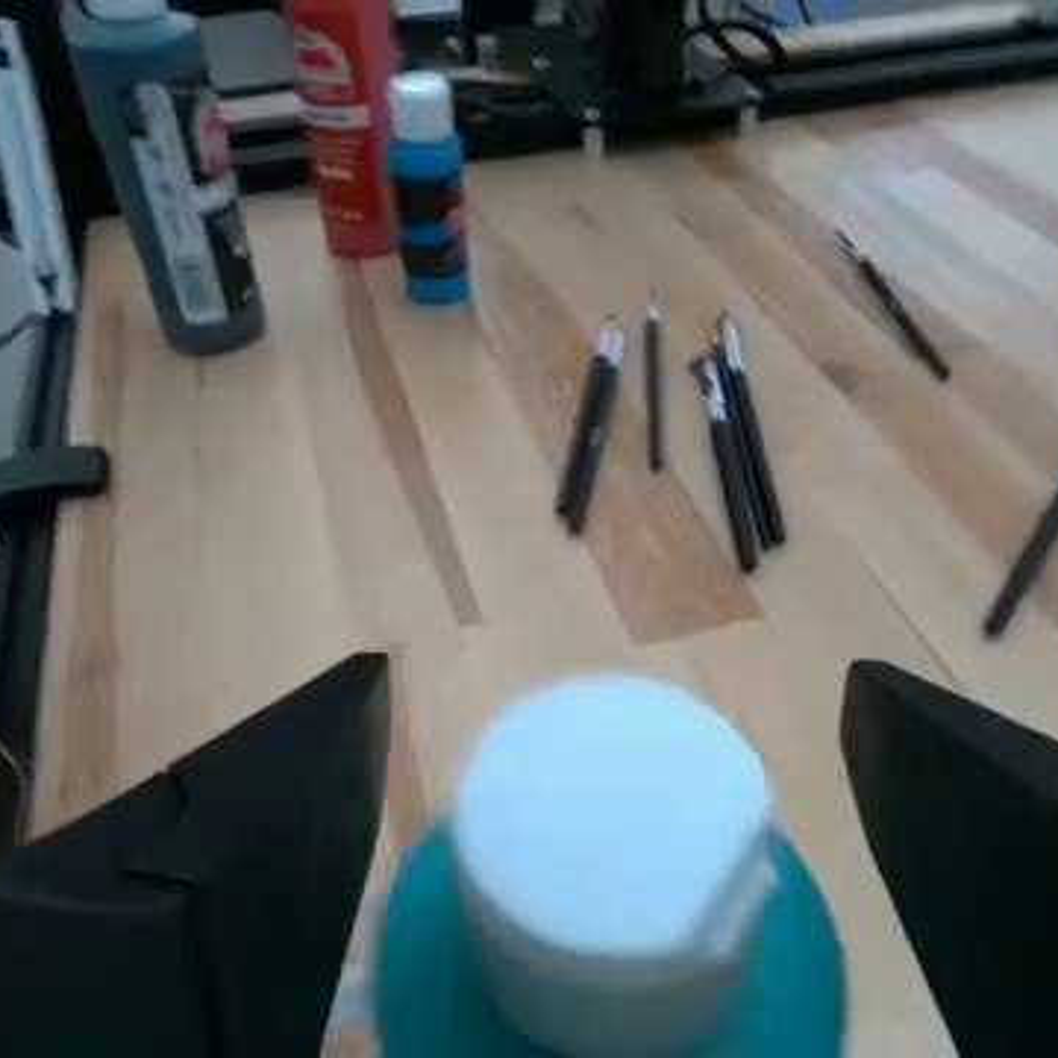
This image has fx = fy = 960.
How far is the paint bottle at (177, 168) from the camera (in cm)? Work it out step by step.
Physical size ≈ 4.9 cm
Endpoints: (112, 185), (229, 155)
Size in pixels = √((229 - 112)² + (185 - 155)²) = 121 px
Depth = focal length · physical size / size in pixels = 960 · 4.9 / 121 = 38.9 cm
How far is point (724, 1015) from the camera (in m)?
0.08
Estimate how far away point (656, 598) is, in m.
0.32
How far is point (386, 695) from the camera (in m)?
0.11
